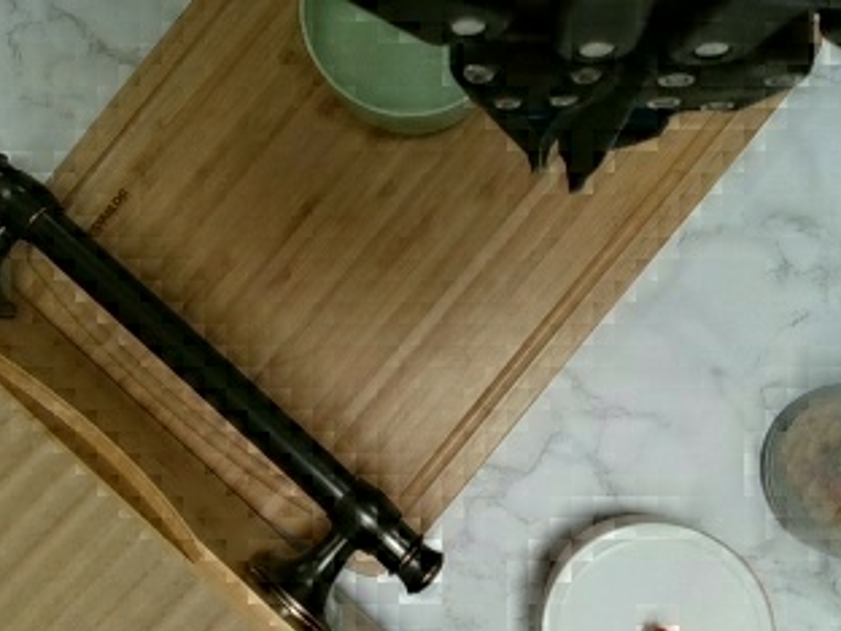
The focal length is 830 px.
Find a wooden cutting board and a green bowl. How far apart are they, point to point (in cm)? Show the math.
Wooden cutting board: pixel (397, 273), depth ≈ 47.4 cm
Green bowl: pixel (386, 71), depth ≈ 47.5 cm
Offset in the image plane ≈ 11.6 cm
Depth offset = 47.5 - 47.4 = 0.1 cm
Straight-line distance = √(offset in the image plane² + depth offset²) = √(11.6² + 0.1²) = 11.6 cm
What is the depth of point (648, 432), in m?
0.48
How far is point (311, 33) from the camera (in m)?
0.43
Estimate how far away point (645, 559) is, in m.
0.43
